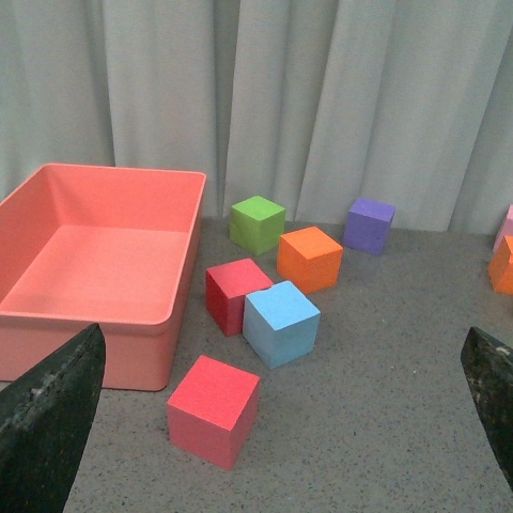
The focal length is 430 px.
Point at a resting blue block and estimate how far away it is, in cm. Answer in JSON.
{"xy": [280, 317], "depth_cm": 43.0}
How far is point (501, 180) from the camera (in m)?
0.68
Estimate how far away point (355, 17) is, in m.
0.55
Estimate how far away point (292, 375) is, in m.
0.45
